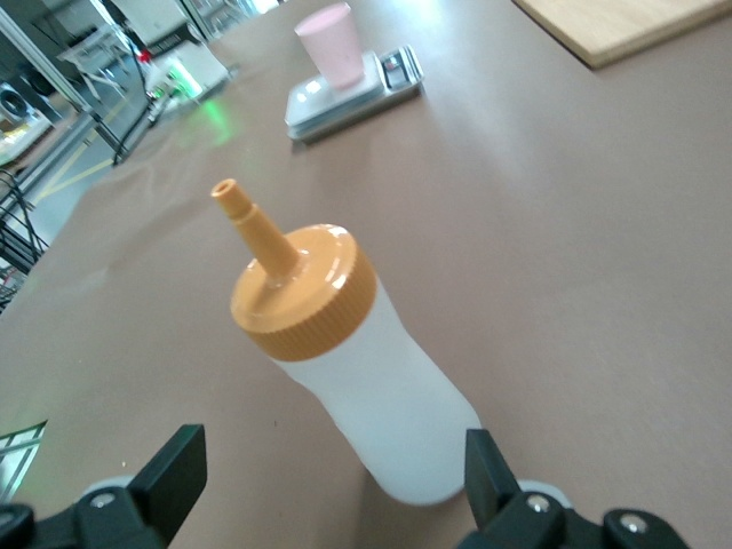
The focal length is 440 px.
Q1. How far left or right of the fingertips is the orange cap? A rough figure will do.
A1. With respect to the gripper tips, the lateral displacement of the orange cap is 10 mm to the left.

Q2. How far left or right of the fingertips is the orange nozzle at (278, 256)? A rough figure will do.
A2. With respect to the gripper tips, the lateral displacement of the orange nozzle at (278, 256) is 20 mm to the left.

Q3. how far away is the orange nozzle at (278, 256) from the camera in this shot
A rough figure will do.
A3. Measured from the camera, the orange nozzle at (278, 256) is 150 mm away.

